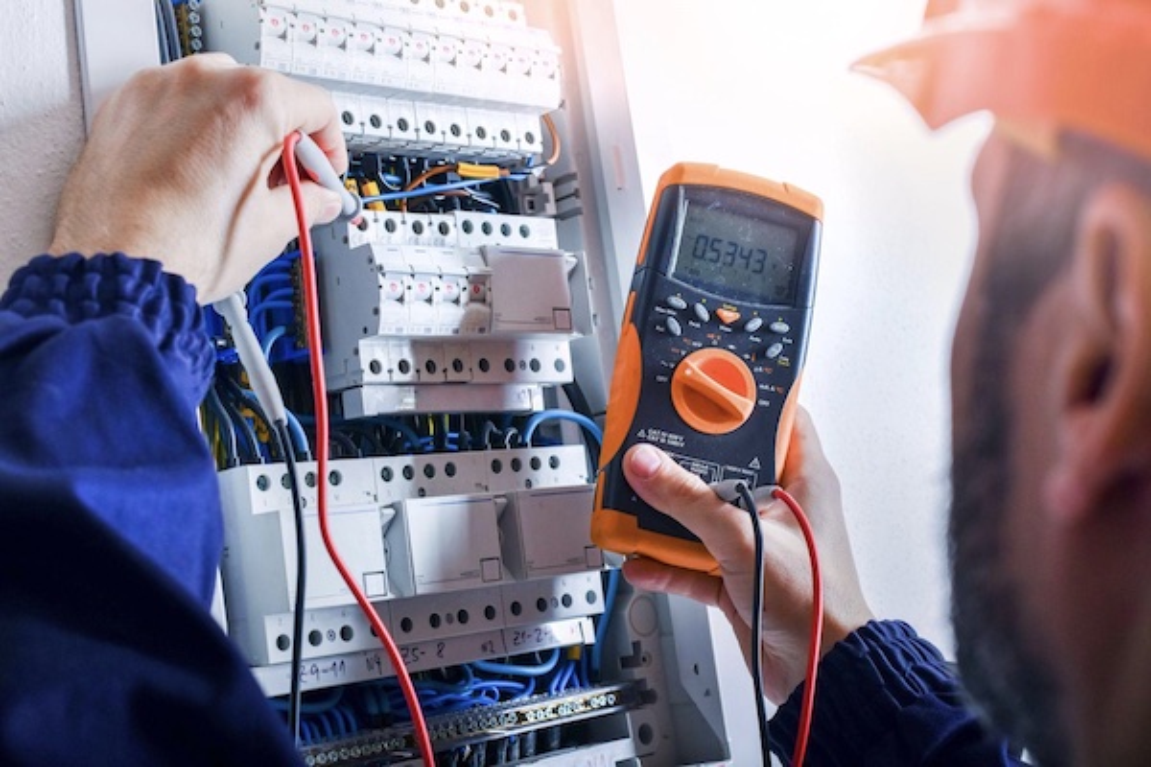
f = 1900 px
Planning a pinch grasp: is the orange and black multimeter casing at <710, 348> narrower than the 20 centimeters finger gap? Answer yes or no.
Yes

